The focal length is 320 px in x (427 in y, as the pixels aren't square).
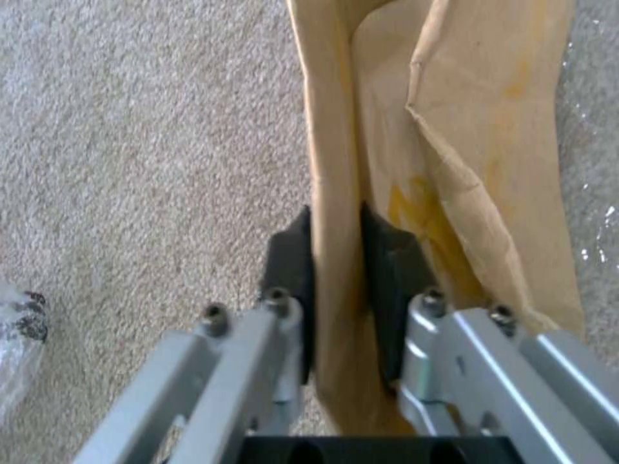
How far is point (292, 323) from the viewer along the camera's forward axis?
79 millimetres

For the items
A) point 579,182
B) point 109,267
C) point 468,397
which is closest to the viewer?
point 468,397

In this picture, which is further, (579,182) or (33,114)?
(33,114)

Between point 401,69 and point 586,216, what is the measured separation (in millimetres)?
105

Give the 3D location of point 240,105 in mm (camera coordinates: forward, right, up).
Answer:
(193, -42, 58)

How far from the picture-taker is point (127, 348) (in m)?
0.196

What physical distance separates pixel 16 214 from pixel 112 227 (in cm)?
7.3

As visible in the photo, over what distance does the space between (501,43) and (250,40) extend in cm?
13.6

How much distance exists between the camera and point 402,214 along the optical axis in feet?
0.474

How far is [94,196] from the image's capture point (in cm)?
20.5

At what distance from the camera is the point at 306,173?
0.183m

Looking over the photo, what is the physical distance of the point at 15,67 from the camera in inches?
8.66

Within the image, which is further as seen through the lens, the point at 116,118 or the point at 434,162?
the point at 116,118

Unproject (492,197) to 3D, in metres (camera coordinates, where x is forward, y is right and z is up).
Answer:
(0.139, 0.082, 0.011)

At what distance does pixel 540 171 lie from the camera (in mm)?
142

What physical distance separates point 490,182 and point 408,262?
7.5 centimetres

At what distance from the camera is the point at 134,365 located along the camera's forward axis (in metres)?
0.194

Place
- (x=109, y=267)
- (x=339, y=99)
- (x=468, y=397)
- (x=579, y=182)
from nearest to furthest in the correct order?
(x=468, y=397), (x=339, y=99), (x=579, y=182), (x=109, y=267)

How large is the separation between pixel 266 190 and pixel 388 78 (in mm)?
83

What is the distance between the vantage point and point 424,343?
8.0cm

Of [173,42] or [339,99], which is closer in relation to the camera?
[339,99]

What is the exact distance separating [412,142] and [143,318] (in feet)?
0.575

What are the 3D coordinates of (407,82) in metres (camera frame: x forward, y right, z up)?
(0.151, 0.047, 0.054)
